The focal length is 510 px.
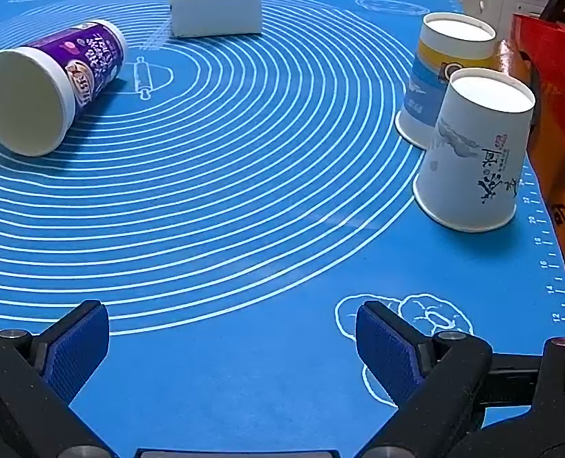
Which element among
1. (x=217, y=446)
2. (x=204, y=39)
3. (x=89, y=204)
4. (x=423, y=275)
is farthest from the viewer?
(x=204, y=39)

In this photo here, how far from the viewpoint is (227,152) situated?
34.7 centimetres

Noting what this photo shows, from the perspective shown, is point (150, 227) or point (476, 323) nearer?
point (476, 323)

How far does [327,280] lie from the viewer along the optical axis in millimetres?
267

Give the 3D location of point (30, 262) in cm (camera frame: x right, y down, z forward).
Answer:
(-14.1, 2.1, 26.7)

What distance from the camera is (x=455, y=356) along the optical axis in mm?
90

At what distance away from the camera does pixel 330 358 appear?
0.233 meters

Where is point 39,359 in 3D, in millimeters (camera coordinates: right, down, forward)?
(-49, 28, 96)

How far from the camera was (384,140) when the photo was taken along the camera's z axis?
363 mm

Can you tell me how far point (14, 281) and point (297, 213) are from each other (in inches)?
6.54

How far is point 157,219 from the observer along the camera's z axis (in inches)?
11.65

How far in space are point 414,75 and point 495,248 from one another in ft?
0.444

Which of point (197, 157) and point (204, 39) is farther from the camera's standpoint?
point (204, 39)

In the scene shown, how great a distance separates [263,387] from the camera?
0.220 metres

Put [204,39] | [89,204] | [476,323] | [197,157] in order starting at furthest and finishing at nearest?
1. [204,39]
2. [197,157]
3. [89,204]
4. [476,323]

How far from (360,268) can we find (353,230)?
29mm

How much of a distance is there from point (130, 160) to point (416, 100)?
7.93 inches

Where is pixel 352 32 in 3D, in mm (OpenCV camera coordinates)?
(76, -203, 510)

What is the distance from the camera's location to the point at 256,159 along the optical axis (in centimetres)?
34.1

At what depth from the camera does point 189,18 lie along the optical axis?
472mm

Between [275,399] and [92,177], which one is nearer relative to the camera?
[275,399]

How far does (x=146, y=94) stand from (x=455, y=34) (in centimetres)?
24.6

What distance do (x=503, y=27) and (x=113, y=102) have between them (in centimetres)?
142.8
